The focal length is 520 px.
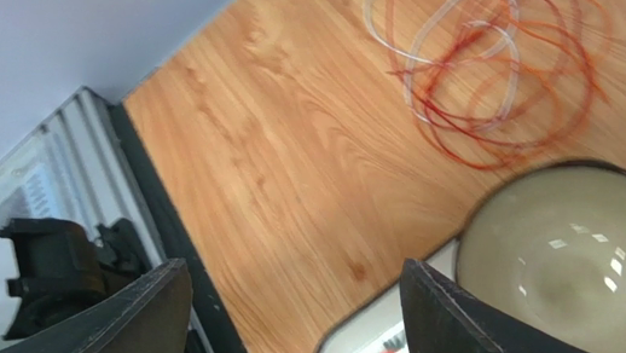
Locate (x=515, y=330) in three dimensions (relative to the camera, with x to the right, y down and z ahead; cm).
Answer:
(3.6, 2.7, 9.1)

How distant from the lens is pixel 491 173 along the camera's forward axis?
0.401 metres

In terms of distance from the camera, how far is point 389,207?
424 mm

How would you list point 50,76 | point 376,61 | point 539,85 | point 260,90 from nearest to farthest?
point 539,85 → point 376,61 → point 260,90 → point 50,76

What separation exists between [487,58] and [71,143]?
0.474 meters

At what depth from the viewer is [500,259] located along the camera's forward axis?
1.109ft

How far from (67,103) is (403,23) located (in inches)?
16.77

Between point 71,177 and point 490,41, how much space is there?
0.466 meters

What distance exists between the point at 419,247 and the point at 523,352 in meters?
0.326

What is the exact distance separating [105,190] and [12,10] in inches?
8.25

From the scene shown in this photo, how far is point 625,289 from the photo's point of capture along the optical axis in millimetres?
312

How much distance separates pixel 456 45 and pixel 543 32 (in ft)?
0.222

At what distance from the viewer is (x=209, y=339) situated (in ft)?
1.526

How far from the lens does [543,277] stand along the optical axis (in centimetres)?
34.6

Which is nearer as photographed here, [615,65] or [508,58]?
[615,65]

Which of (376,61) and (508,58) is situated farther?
(376,61)

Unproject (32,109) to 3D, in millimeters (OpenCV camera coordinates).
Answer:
(-346, -82, 634)

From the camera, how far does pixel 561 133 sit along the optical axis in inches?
15.42

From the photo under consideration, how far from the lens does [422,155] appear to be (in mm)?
430

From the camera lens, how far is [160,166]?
54.7 centimetres

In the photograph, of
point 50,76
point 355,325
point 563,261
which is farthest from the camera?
point 50,76

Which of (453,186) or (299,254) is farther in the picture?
(299,254)

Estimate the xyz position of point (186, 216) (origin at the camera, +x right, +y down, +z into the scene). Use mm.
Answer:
(-124, 40, 507)
